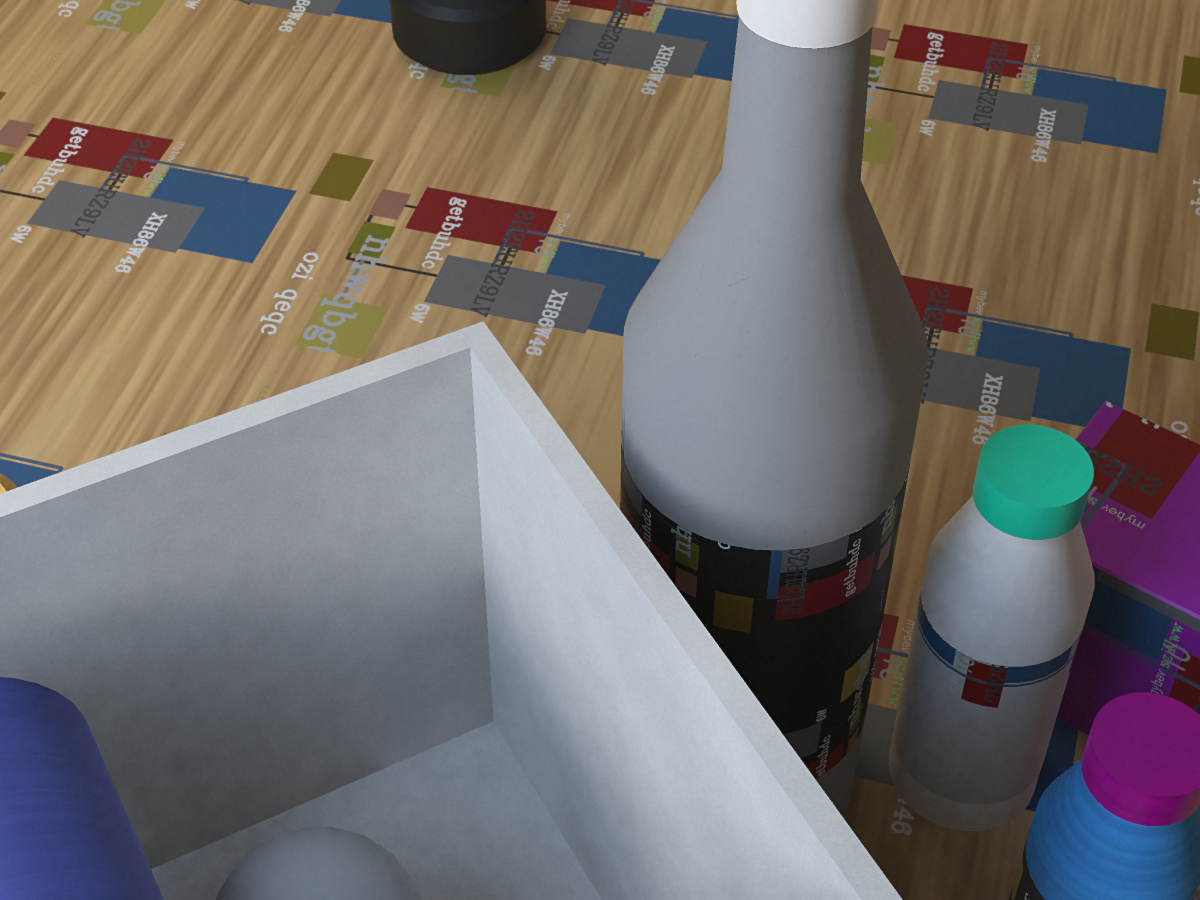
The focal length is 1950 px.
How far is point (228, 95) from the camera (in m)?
0.862
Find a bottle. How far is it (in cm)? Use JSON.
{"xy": [995, 633], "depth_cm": 53.5}
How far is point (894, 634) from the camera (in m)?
0.658
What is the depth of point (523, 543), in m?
0.527
